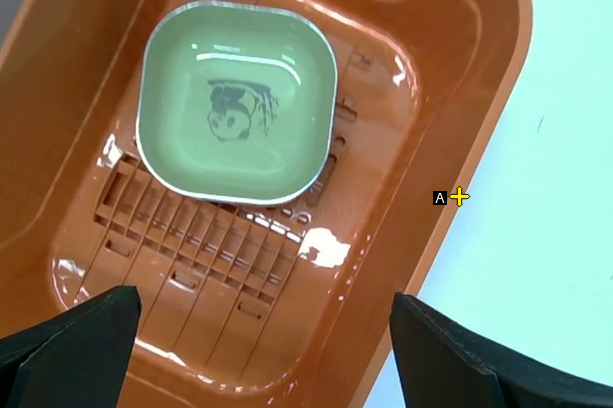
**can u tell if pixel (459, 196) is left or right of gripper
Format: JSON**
{"result": "right"}

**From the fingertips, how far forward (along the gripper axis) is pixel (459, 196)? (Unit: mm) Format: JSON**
{"result_mm": 114}

